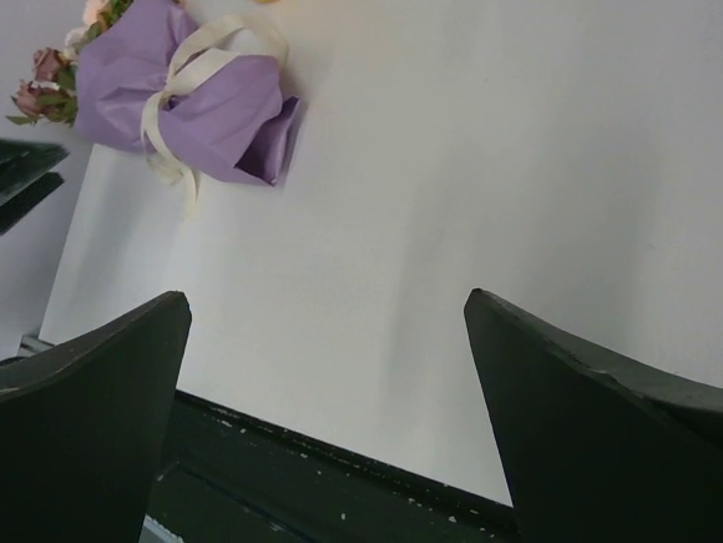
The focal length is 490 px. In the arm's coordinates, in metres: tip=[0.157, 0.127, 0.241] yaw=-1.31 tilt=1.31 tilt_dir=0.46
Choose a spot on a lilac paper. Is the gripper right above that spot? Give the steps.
Lilac paper: pixel (226, 130)
Going straight down, the gripper lands at: (539, 359)
Gap right in the image ≈ -0.236 m
Gap up in the image ≈ 0.229 m
Image right, in the arm's axes = (cos(yaw), sin(yaw)) = (cos(-1.31), sin(-1.31)) = (0.258, -0.966)
Image up, in the arm's axes = (-sin(yaw), cos(yaw)) = (0.966, 0.258)
Move = gap right * image right + gap up * image up = -0.236 * (0.258, -0.966) + 0.229 * (0.966, 0.258) = (0.160, 0.287) m
Goal = tip + move = (0.157, 0.127) + (0.160, 0.287) = (0.317, 0.414) m
Distance to move = sqrt(0.160^2 + 0.287^2) = 0.329 m
Lined up (within 0.02 m)? 0.329 >= 0.02, so no
